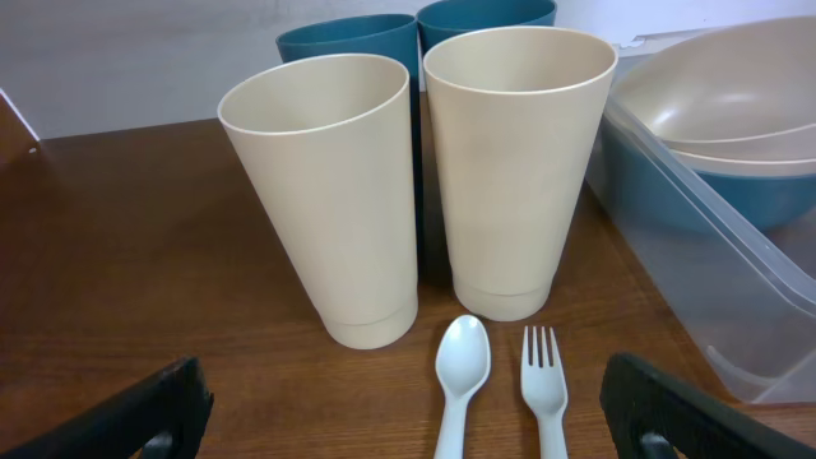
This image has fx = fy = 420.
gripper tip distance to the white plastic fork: 0.177 metres
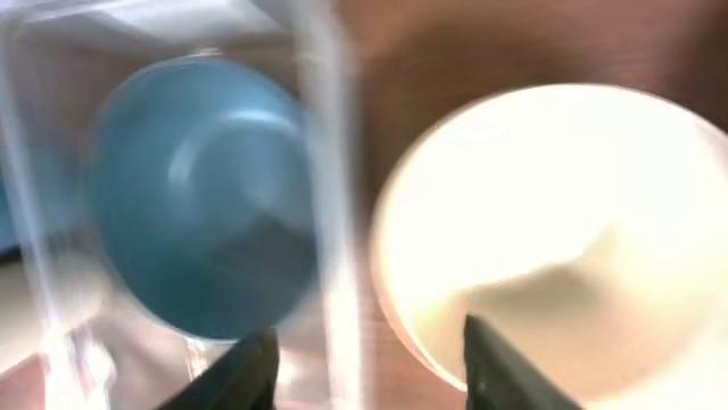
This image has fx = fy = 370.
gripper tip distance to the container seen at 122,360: 0.369 metres
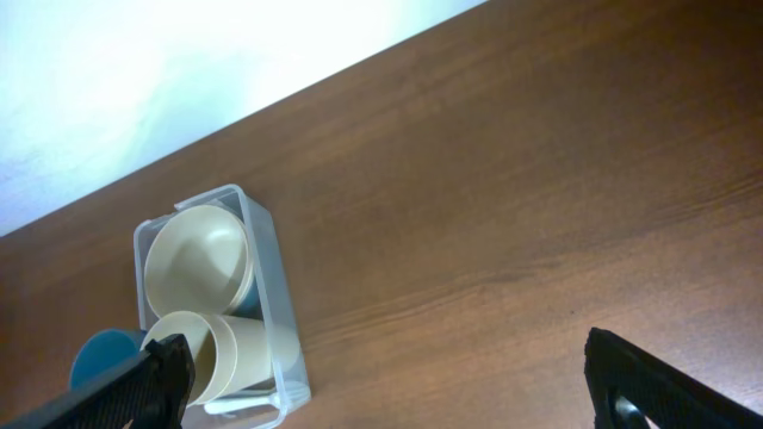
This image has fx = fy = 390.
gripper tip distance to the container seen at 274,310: 0.434 metres
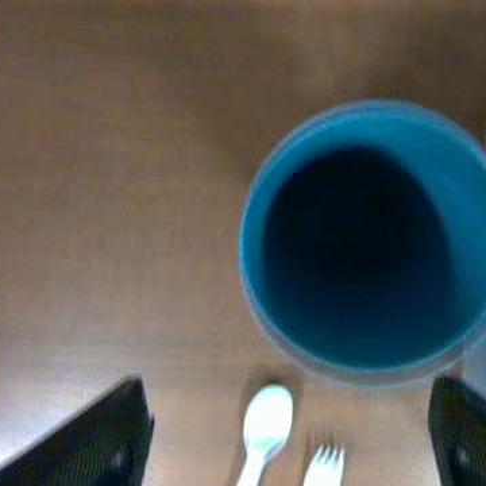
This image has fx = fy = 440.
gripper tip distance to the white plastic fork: 0.274 metres
